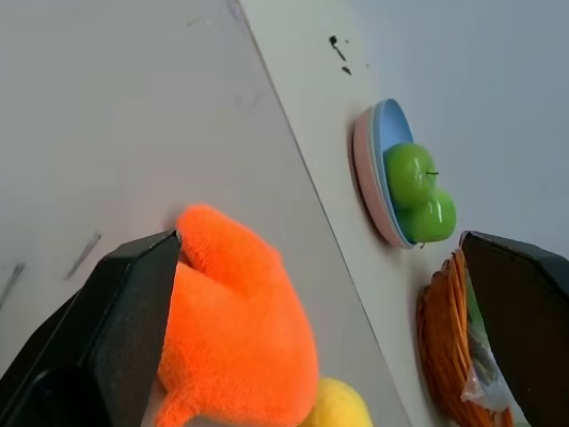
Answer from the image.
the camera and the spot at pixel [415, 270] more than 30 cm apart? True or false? true
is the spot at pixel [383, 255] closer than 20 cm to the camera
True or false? false
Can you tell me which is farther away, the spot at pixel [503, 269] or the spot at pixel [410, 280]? spot at pixel [410, 280]
